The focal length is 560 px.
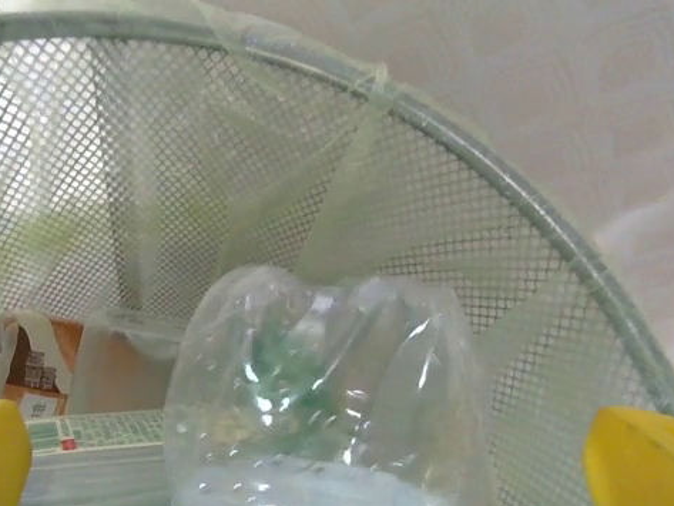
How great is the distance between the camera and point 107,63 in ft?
0.58

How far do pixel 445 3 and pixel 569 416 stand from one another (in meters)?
0.18

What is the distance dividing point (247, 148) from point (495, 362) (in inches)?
4.51

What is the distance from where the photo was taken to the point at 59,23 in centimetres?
16.3

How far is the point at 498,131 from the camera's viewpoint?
0.999 ft

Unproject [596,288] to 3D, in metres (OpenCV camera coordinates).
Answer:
(0.072, 0.010, 0.159)

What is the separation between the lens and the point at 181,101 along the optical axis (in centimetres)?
19.5

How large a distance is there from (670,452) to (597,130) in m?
0.25

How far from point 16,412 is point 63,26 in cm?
12.5

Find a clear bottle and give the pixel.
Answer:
(324, 391)

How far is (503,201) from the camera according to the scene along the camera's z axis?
0.18 m

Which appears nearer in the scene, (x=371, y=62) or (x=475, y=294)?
(x=475, y=294)

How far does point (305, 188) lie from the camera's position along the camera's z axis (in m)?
0.21

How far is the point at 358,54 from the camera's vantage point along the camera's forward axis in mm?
275

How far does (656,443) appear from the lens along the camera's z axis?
0.08 m

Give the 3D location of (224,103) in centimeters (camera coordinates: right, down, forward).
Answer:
(-4.0, -5.3, 19.5)

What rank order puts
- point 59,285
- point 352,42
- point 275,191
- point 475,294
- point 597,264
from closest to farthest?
point 597,264 → point 475,294 → point 275,191 → point 59,285 → point 352,42

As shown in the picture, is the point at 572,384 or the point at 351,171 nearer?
the point at 572,384
